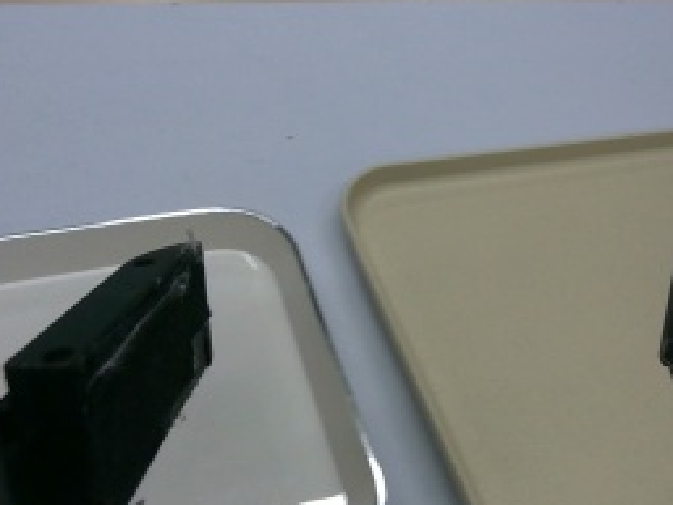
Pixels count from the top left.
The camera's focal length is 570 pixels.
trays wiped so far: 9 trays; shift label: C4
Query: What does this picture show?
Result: It shows two empty-looking trays, one whitish with a shiny rim and one beige, on a pale bluish surface, with dark gripper fingers in view.
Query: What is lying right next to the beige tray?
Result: A whitish-grey tray with a shiny rim is to its left.
Query: Please report how much more distance separates the camera from the spot at <51, 27> than from the spot at <103, 137>. Give it in inches. Just the number.
Result: 2.4
Query: Can you tell how far the small shiny metal tray at <271, 242> is from the camera, in inches? Just the number.
Result: 9.9
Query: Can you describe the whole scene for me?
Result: Two shallow trays with rounded corners lie on a pale blue-grey surface, and both run out of the frame. The left one is whitish grey with a shiny edge, while the right one is plain beige. A black gripper finger reaches in over the left tray, and a bit of another dark finger shows at the right edge.
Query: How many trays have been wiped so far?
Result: So far, 9 trays have been wiped.
Query: Find the depth of the beige tray at <572, 296>. Give it in inches. Just the number.
Result: 9.7
